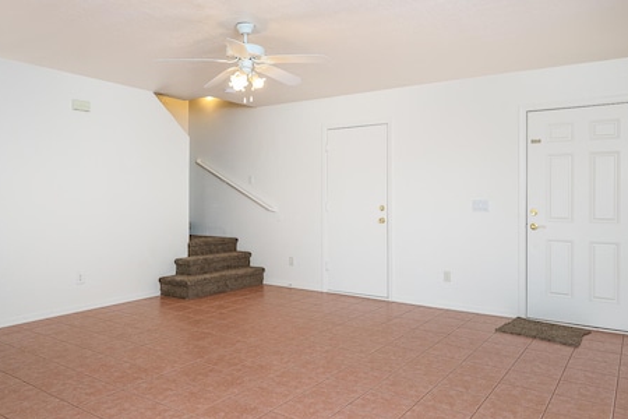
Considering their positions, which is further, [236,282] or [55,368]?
[236,282]

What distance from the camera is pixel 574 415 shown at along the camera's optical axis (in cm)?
293

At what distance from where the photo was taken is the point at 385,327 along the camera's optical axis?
4.76m

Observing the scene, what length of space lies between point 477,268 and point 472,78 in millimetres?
2064

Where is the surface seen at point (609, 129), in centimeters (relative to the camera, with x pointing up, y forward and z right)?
(76, 475, 277)

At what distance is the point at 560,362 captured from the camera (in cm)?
387

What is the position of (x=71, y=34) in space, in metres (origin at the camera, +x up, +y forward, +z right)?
(1.40, 3.72, -1.94)

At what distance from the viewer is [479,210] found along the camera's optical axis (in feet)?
17.7

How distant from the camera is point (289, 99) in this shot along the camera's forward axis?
6.48 metres

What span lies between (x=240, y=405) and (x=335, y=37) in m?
2.80

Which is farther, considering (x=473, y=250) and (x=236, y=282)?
(x=236, y=282)

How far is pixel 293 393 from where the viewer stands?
3126 millimetres

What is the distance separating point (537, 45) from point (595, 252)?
81.4 inches

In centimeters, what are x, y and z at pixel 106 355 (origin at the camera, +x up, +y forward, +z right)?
(-115, 374, -164)

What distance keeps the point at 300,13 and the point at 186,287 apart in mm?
3709

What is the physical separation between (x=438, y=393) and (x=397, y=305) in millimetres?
2566

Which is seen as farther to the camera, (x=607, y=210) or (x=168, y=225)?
(x=168, y=225)

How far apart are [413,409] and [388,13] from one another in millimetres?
2594

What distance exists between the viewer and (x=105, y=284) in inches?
215

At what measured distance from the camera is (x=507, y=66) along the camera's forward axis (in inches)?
192

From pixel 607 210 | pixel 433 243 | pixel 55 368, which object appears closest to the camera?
pixel 55 368

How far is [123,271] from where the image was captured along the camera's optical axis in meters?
5.68

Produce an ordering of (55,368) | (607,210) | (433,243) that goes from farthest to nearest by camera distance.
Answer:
(433,243) → (607,210) → (55,368)
